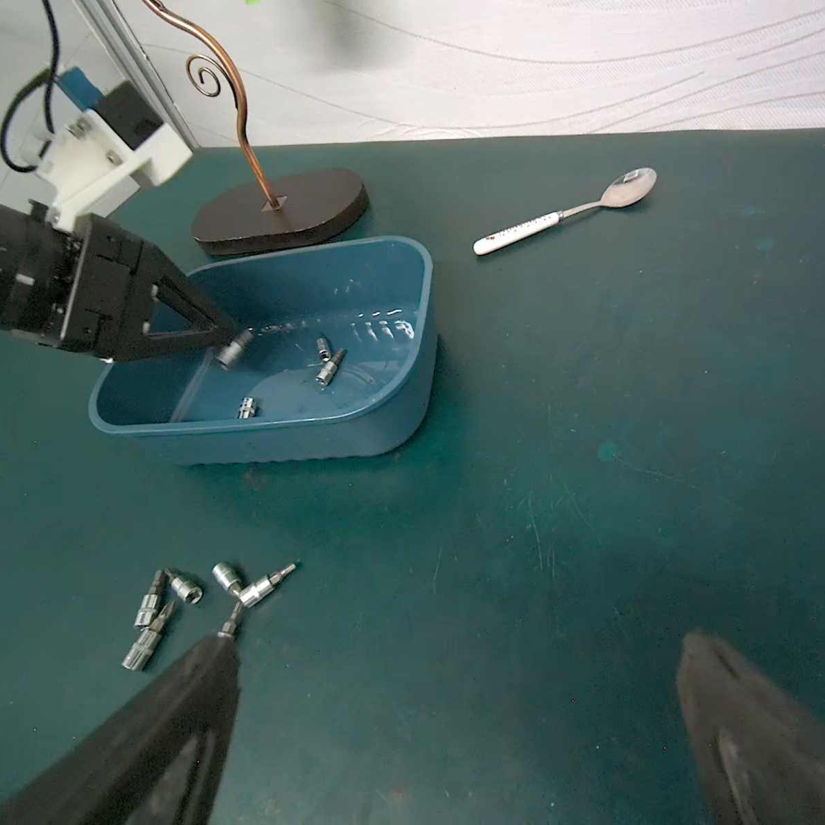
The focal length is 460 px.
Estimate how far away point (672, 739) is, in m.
0.211
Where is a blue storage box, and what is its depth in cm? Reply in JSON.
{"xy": [351, 290], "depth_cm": 41.8}
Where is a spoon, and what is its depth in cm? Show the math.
Location: (636, 181)
Opposite edges: (482, 254), (656, 176)
Span in the image = √((656 − 482)² + (254 − 176)²) = 191 px
True span ≈ 18.2 cm
Distance = focal length × true span ÷ span in the image = 460 × 18.2 ÷ 191 = 43.8 cm
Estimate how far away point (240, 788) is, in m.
0.231
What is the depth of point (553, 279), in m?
0.409
